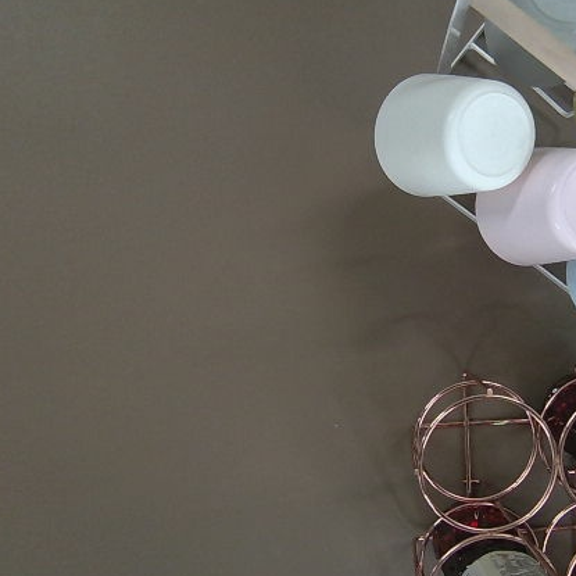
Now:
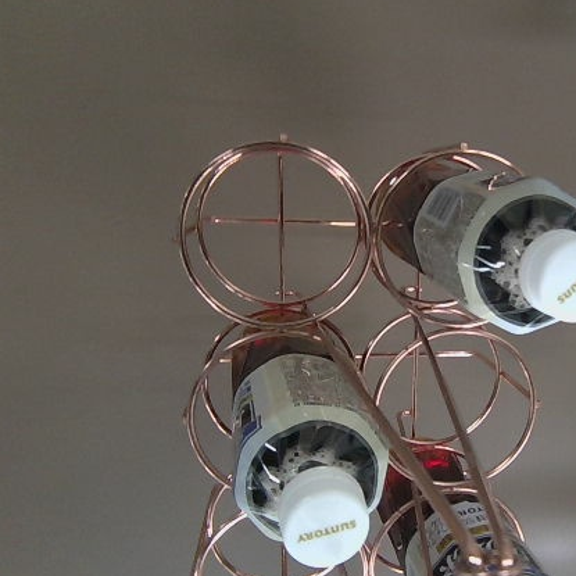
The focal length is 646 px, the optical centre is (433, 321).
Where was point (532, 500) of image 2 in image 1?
out of view
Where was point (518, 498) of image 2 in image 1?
out of view
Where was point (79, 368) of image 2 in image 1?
out of view
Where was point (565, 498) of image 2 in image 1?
out of view
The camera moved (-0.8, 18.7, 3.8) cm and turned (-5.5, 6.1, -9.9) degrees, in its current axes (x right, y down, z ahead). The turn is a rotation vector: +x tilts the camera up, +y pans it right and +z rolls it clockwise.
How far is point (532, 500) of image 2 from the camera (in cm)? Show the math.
Match in image 1: out of view, so can't triangulate
Depth by eye ≈ 55.1 cm
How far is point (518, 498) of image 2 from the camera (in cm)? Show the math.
Match in image 1: out of view, so can't triangulate
Depth by eye ≈ 54.9 cm
